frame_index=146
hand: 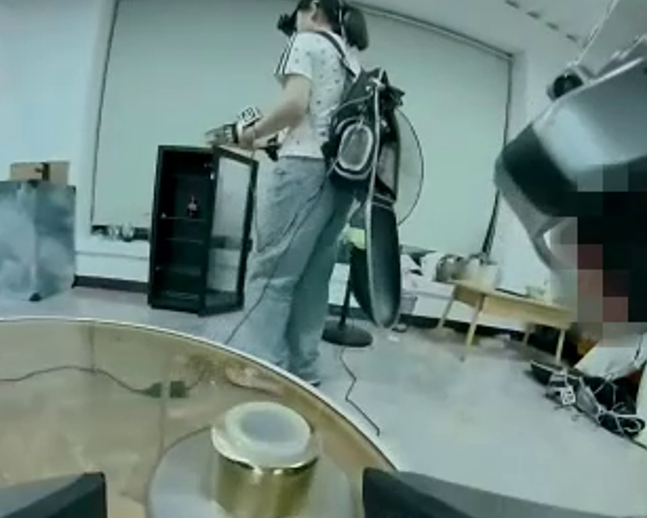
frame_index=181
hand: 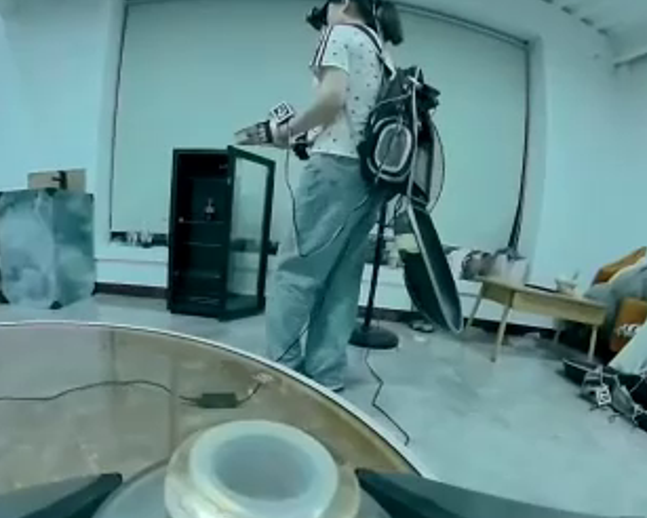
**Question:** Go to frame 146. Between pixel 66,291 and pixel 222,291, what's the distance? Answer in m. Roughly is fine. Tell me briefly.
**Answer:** The distance is about 1.2 metres.

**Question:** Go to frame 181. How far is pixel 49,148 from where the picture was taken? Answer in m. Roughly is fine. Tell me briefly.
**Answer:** About 2.0 metres.

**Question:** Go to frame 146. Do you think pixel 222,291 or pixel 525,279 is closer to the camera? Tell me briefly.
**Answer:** Pixel 222,291 is nearer.

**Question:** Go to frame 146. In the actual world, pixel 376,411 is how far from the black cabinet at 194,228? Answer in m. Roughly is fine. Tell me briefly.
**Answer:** About 1.6 metres apart.

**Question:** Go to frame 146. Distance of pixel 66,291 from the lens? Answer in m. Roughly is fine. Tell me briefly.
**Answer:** Depth: 1.9 metres.

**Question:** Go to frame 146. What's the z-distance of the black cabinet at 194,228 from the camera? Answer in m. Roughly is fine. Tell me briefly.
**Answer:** Around 2.0 metres.

